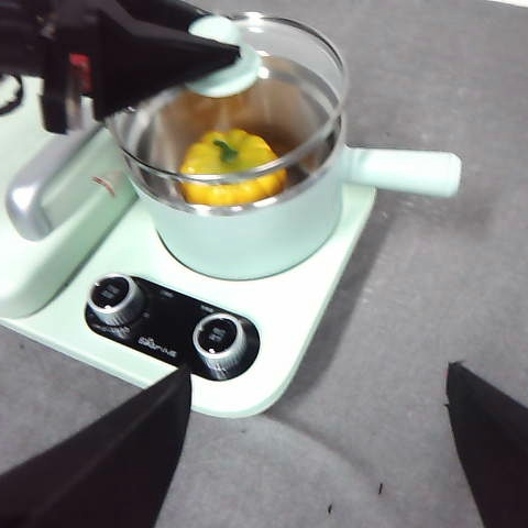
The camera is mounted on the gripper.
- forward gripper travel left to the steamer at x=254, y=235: 210 millimeters.
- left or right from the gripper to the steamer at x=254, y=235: Left.
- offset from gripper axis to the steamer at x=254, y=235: Left: 42 millimeters / down: 31 millimeters.
